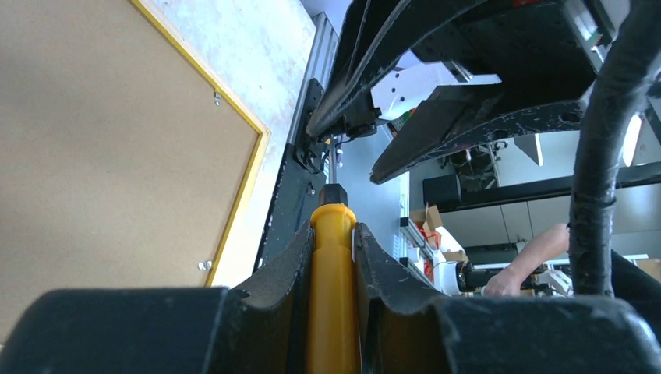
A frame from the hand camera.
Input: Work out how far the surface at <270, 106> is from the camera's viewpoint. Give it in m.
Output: 0.537 meters
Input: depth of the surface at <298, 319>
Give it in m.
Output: 0.092 meters
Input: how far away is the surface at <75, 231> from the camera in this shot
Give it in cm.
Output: 26.6 centimeters
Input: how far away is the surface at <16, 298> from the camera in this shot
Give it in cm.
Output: 22.7 centimeters
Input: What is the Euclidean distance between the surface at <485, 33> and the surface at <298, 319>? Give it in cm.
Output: 14.2 centimeters
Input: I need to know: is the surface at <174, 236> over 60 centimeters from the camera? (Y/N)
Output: N
